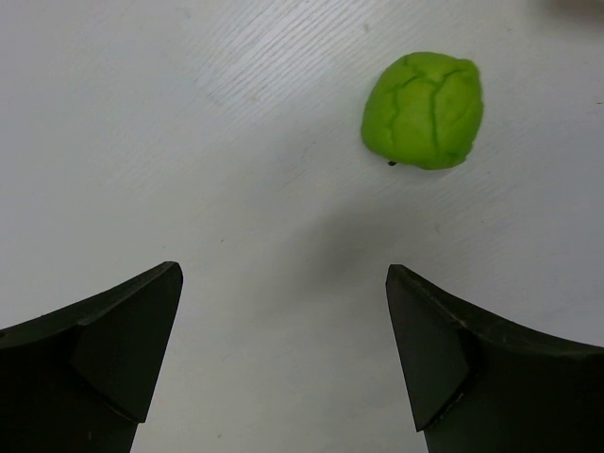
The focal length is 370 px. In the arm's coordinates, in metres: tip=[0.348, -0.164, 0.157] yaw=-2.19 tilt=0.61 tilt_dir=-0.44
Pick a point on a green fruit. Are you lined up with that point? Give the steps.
Green fruit: at (424, 110)
Spot straight below the gripper: (312, 199)
Gap right in the picture ≈ 0.065 m
Gap up in the picture ≈ 0.064 m
Picture right, in the arm's axes = (cos(yaw), sin(yaw)) = (cos(-2.19), sin(-2.19)) = (-0.580, -0.814)
Picture up, in the arm's axes = (-sin(yaw), cos(yaw)) = (0.814, -0.580)
Move = gap right × picture right + gap up × picture up = 0.065 × (-0.580, -0.814) + 0.064 × (0.814, -0.580) = (0.014, -0.090) m
Goal = tip + move = (0.348, -0.164) + (0.014, -0.090) = (0.362, -0.254) m
Distance to move = √(0.014² + (-0.090)²) = 0.091 m
Lined up (within 0.02 m)? 0.091 ≥ 0.02, so no
